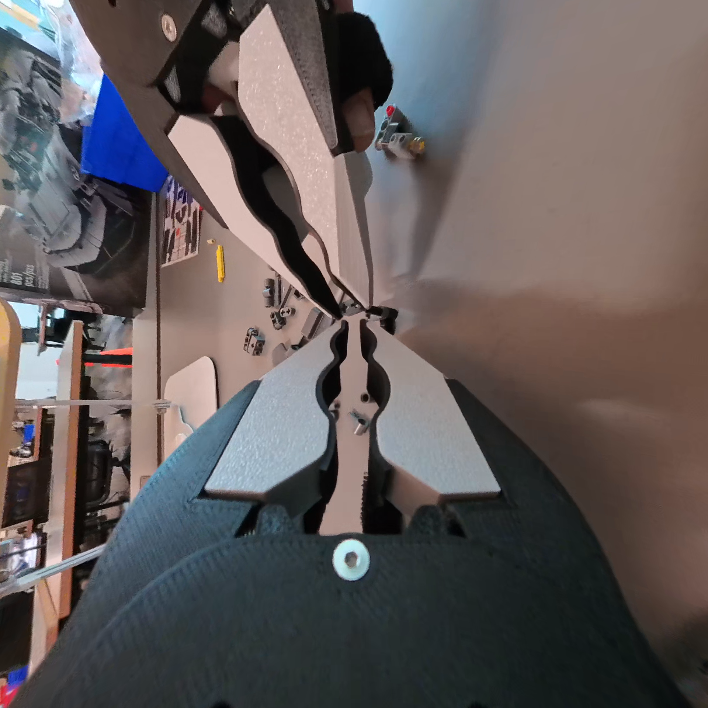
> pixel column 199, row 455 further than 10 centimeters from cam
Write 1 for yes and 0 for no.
0
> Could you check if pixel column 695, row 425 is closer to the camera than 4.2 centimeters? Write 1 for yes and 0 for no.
0
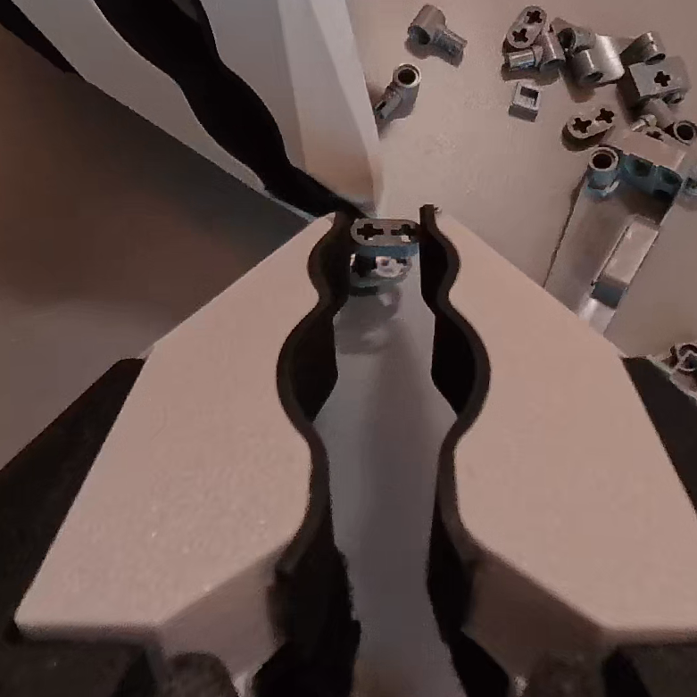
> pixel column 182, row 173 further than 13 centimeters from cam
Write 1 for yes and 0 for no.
1
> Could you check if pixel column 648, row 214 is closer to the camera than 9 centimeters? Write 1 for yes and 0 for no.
0
